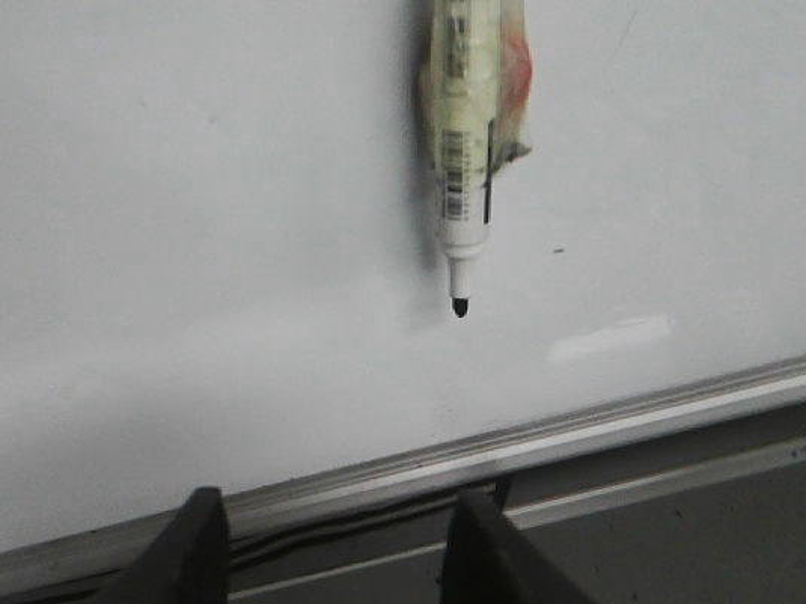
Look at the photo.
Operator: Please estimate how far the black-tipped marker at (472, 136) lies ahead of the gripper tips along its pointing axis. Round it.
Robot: That'd be 0.10 meters.
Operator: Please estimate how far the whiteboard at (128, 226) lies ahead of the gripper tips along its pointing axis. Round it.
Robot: That'd be 0.11 meters.
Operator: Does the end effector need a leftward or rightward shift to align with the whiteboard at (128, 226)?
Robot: Left, I think.
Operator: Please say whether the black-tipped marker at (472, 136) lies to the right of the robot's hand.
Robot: Yep.
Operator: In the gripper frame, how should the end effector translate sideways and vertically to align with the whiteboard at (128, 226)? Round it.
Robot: It's 0.06 meters left and 0.03 meters up.
